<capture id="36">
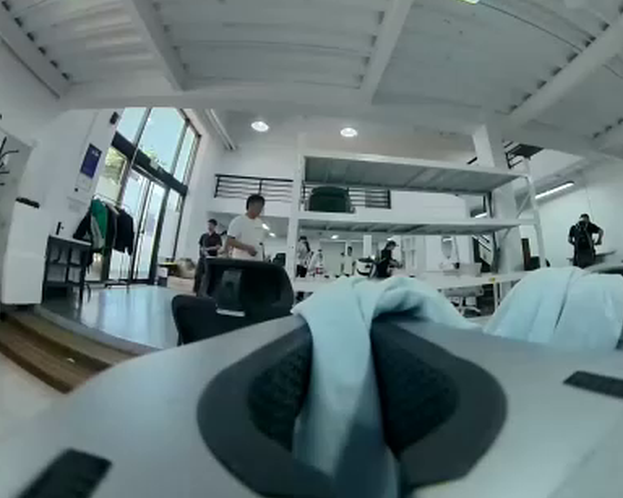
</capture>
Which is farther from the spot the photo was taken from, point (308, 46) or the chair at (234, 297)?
Point (308, 46)
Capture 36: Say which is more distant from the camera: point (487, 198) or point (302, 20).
Point (487, 198)
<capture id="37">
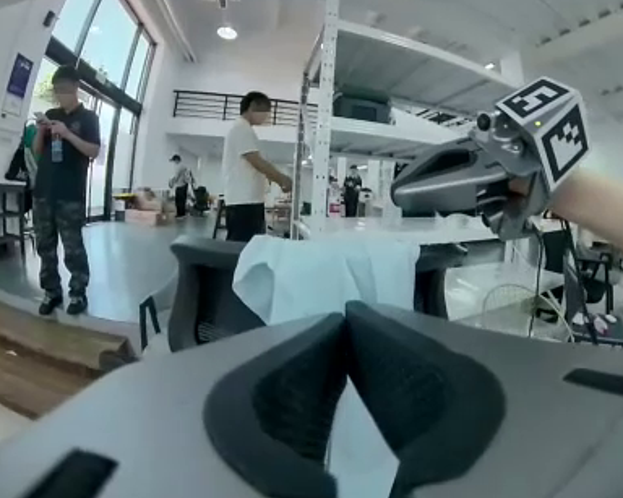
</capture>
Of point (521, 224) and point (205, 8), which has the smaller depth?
Point (521, 224)
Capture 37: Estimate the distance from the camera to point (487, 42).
~1.34 m
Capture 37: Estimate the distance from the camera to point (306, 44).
~5.69 m
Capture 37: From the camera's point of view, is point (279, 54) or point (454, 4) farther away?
Point (279, 54)
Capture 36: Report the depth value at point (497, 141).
~2.10 m
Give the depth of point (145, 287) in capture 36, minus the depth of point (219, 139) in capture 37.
-1.25 m
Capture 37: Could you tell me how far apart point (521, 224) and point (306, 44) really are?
~8.17 m
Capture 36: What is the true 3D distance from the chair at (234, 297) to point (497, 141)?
~2.97 m
